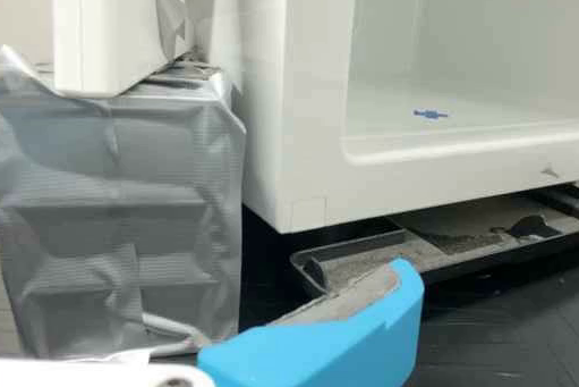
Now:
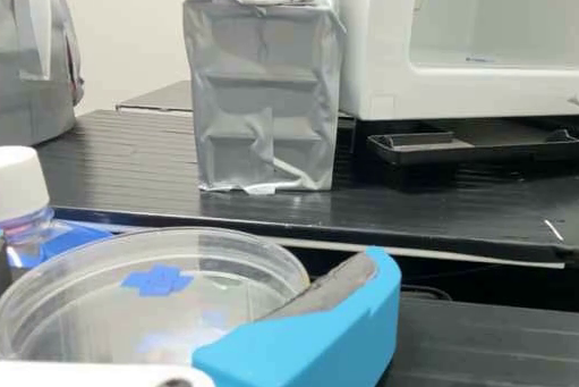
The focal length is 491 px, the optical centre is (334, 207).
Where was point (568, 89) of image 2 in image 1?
[541, 159]
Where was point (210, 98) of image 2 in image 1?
[26, 238]
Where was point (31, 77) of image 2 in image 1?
out of view
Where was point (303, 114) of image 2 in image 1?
[186, 249]
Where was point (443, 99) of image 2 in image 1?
[392, 191]
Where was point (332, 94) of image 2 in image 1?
[231, 220]
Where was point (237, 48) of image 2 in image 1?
[65, 161]
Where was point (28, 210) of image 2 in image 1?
out of view
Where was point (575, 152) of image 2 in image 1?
[557, 248]
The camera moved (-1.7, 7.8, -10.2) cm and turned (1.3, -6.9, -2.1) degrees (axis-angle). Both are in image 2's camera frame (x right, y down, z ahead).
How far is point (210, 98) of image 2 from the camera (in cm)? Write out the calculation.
In image 1: (26, 238)
Lens distortion: small
Corrected for the turn = (26, 238) rotated by (-1.3, 6.9, 2.1) degrees = (102, 237)
Parallax in y = 237 - 98 = 139 px
Pixels from centre = 237 - 207 = 30 px
Depth = (focal length × move down - pixels from centre × move ahead) / parallax = (491 × 7.8 - 30 × (-10.2)) / 139 = (3829.8 - (-306)) / 139 = 4135.8 / 139 = 29.8 cm
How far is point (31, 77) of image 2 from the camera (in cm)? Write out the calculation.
In image 1: out of view, so can't triangulate
Depth by eye ≈ 37.2 cm
